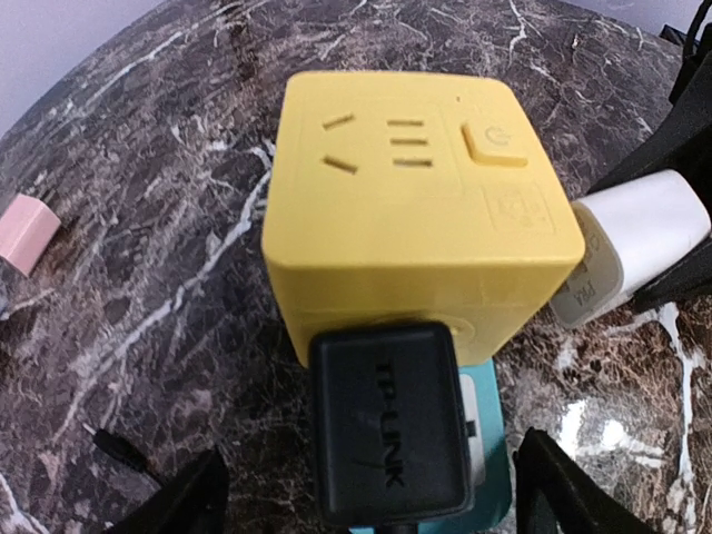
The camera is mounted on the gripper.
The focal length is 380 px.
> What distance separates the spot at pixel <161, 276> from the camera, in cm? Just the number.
17.2
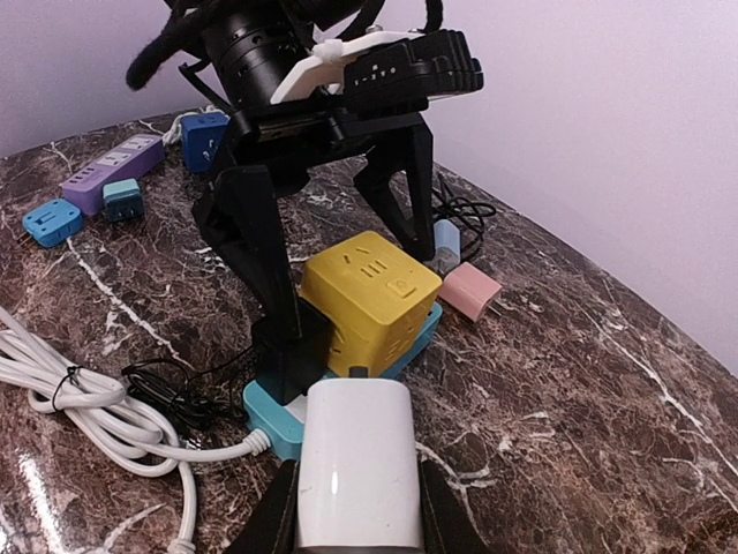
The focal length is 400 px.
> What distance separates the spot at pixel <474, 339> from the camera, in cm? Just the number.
31.8
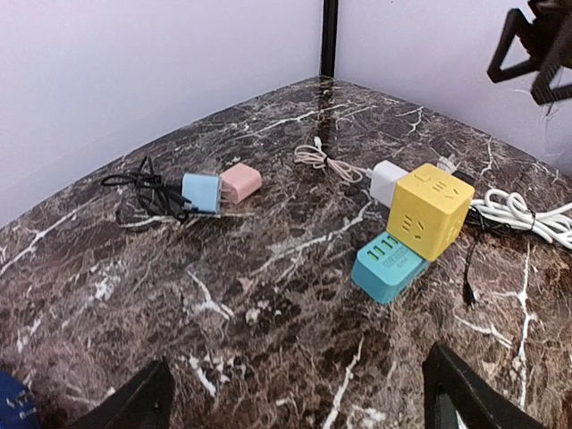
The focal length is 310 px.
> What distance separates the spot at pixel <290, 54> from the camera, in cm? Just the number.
71.3
